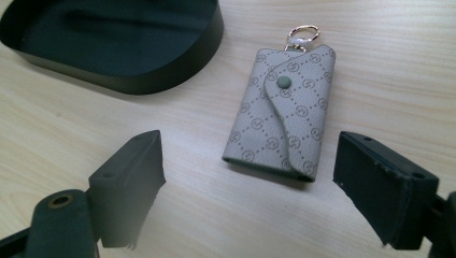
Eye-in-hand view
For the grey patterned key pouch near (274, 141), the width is 6 cm.
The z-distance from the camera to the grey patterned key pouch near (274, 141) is 16 cm.
